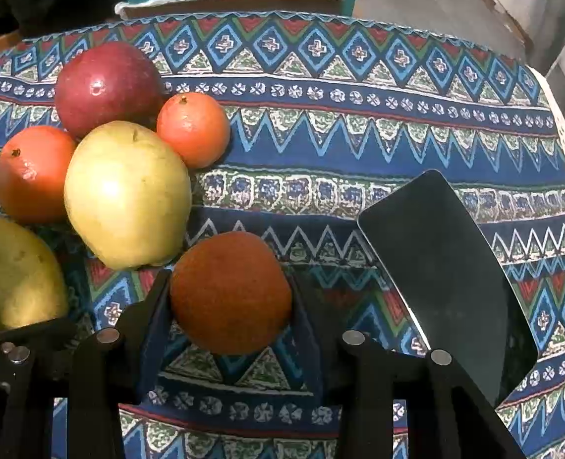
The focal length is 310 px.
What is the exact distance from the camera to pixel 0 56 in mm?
204

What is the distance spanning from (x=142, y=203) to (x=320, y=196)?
0.104 m

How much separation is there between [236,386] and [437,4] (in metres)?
1.441

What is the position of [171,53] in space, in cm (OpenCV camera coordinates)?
(-8.5, -14.1, 20.4)

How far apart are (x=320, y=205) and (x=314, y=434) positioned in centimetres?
13.1

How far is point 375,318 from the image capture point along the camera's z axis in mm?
162

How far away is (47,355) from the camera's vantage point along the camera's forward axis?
6.2cm

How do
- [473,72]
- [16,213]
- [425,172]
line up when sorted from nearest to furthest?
[16,213] → [425,172] → [473,72]

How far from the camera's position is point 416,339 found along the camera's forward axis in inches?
6.22

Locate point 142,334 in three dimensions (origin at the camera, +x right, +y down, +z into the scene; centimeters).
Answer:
(-3.7, 3.0, 7.5)

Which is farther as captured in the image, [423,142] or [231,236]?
[423,142]

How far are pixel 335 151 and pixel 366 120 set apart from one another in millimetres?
36

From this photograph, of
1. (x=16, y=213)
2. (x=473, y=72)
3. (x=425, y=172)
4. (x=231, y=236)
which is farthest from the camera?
(x=473, y=72)

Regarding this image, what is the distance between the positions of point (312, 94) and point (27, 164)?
0.193 meters

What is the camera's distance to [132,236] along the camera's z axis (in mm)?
126

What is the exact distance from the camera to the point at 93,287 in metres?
0.157

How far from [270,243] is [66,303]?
122 mm

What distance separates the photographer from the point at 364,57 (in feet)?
0.678

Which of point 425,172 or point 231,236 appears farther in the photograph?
point 425,172

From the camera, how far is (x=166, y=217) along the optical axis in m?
0.133

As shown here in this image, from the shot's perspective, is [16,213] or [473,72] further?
[473,72]

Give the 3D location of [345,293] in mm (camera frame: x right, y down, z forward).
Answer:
(36, 36, 167)

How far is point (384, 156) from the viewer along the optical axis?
196 millimetres
